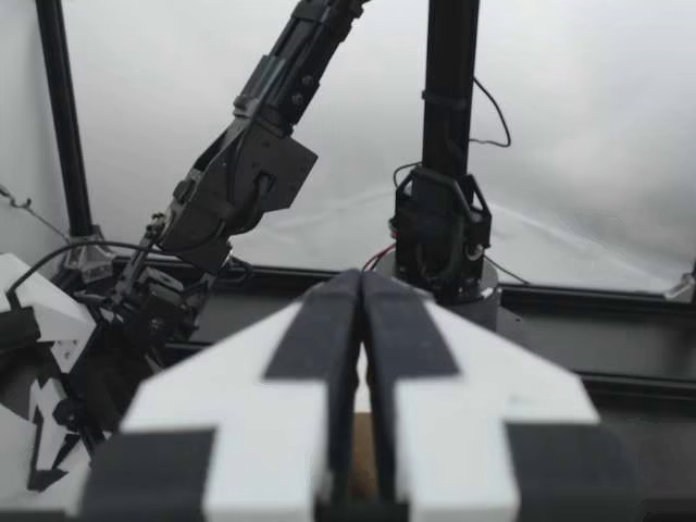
range offset the point at (541,297) behind the point at (657,376) (millimetres) = 128
the point at (56,193) z-depth (millimetres) = 778
point-to-point distance the point at (243,306)–the point at (56,193) (millimetres) = 247
distance from camera to the point at (137,24) (millimetres) = 740
the point at (243,306) depth (from camera) (millimetres) = 769
measured depth of the point at (582,351) (millimetres) = 714
camera depth of the point at (629,317) (millimetres) = 775
estimated 3D distance, the point at (657,376) to the point at (629,317) (millimetres) = 119
